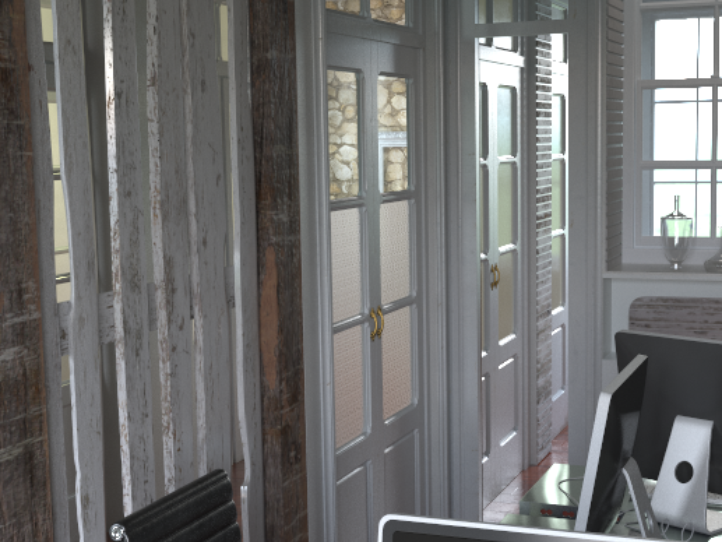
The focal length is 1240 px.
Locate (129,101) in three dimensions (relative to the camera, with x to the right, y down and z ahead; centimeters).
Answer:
(-55, -40, 293)

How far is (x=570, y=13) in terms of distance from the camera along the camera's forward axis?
15.7 ft

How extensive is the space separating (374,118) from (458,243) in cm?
84

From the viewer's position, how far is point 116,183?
9.48 ft

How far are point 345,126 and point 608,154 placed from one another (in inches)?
46.6

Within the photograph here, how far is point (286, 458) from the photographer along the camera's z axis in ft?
12.1

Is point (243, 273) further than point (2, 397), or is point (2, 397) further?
point (243, 273)

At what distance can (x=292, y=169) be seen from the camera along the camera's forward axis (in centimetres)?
367

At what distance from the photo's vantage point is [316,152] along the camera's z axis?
12.5 ft

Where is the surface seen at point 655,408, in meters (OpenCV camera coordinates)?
(0.78, 0.36, 3.25)

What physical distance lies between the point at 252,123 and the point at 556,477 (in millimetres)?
1367

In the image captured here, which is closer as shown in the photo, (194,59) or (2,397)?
(2,397)

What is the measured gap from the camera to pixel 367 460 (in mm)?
4425

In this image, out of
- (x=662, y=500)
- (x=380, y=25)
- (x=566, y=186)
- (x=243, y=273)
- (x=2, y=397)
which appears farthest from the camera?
(x=566, y=186)

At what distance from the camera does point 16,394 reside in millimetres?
2487

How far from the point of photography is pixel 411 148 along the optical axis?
480cm

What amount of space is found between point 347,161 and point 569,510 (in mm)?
1466

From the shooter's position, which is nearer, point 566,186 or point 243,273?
point 243,273

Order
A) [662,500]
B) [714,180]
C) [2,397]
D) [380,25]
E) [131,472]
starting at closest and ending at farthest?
[2,397]
[131,472]
[662,500]
[380,25]
[714,180]

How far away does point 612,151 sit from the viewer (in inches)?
192

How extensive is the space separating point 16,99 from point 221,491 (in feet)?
3.04

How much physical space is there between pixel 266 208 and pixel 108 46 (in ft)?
2.77

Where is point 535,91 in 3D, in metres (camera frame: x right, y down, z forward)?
(0.90, -0.92, 6.37)
